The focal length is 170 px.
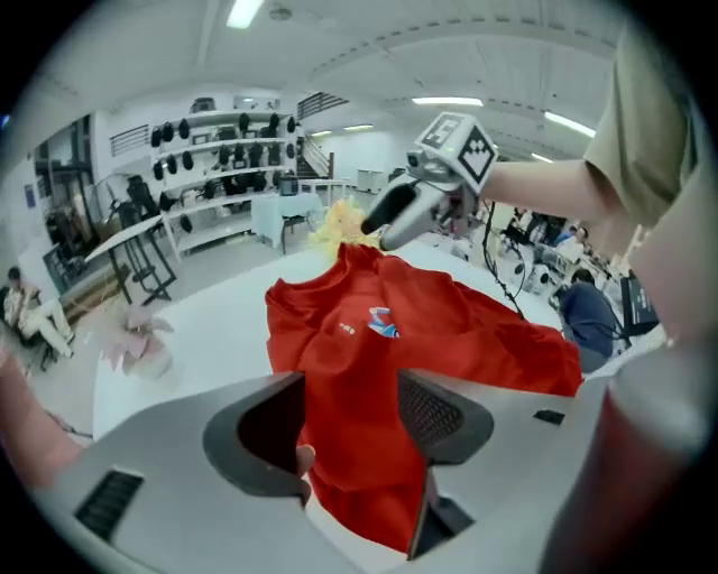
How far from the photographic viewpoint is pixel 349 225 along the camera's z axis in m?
0.372

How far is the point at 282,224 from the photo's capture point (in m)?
1.757

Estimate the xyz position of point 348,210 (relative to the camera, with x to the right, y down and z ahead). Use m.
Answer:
(-0.017, -0.176, 0.366)

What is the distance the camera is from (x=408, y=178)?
0.693 feet

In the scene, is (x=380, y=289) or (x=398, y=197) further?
(x=380, y=289)

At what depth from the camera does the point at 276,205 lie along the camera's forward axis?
1615 millimetres

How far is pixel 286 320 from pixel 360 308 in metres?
0.104

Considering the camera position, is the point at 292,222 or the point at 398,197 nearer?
the point at 398,197

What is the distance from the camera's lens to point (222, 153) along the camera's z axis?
147.9 centimetres

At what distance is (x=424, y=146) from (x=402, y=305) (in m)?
0.216

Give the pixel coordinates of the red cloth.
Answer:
(369,336)

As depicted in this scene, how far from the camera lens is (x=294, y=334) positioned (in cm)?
19.4

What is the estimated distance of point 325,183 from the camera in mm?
2938

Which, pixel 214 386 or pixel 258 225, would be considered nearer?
pixel 214 386

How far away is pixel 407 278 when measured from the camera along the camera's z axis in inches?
11.09

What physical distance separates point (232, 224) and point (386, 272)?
2.997m

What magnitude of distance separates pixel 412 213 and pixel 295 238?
8.241 feet

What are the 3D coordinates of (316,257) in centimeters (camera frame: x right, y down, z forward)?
(-8.9, -6.7, 37.5)
